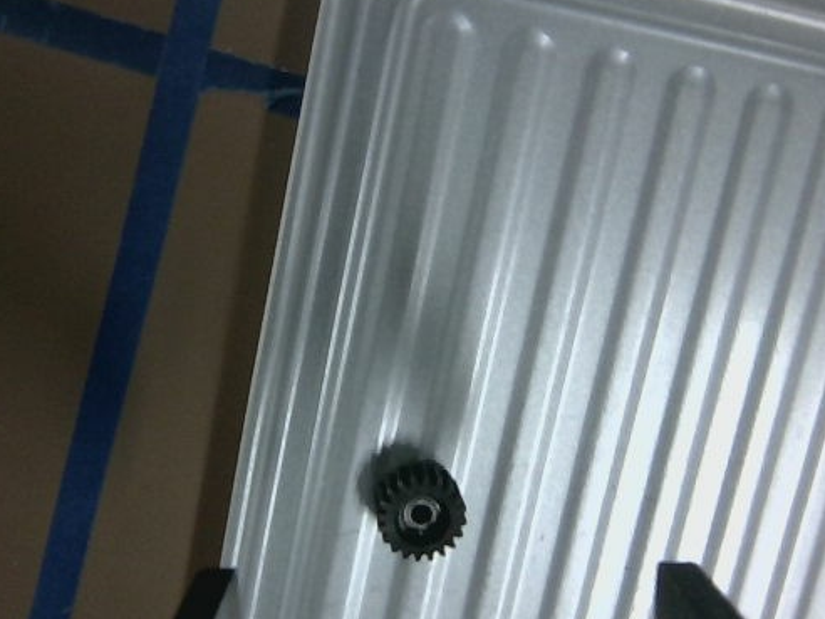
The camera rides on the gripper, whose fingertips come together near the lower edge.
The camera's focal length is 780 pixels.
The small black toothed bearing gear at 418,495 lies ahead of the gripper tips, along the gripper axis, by 2 centimeters.
